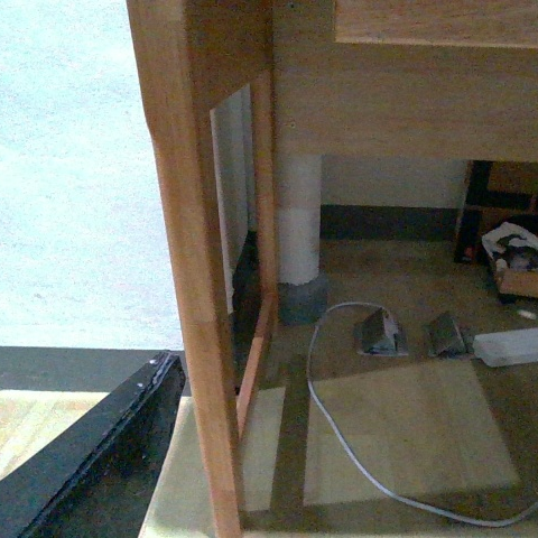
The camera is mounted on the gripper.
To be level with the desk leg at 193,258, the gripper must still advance 233 millimeters.
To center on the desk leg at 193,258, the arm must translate left.
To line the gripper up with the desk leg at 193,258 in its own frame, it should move 112 millimeters to the left and 94 millimeters down.
